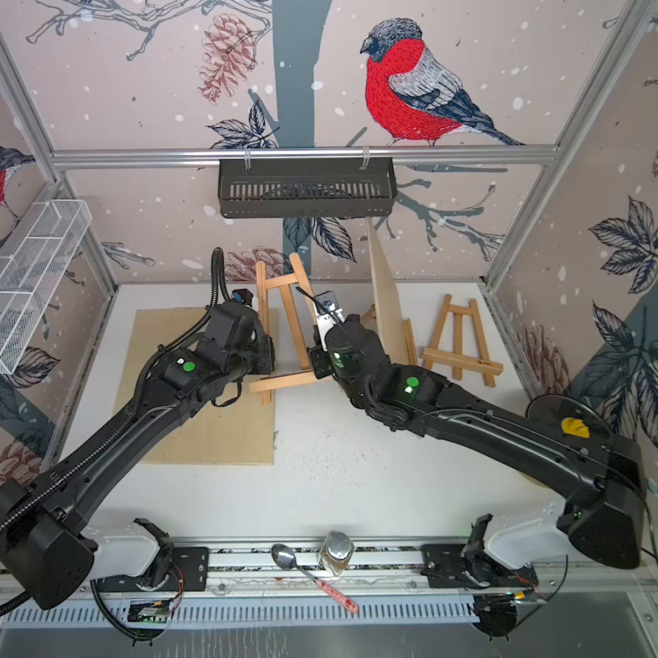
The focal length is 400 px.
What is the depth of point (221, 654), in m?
0.671
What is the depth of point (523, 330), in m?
1.102
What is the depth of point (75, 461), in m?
0.435
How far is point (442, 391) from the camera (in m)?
0.513
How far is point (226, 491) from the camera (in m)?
0.863
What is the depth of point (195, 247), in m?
1.171
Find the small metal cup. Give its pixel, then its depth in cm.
(336, 551), 67.0 cm
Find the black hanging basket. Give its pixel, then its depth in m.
(254, 188), 1.078 m
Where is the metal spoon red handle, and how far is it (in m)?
(283, 557), 0.760 m
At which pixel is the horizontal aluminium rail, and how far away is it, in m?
(366, 159), 0.916 m
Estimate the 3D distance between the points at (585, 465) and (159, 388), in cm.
48.9
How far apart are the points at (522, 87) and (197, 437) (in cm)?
103.5
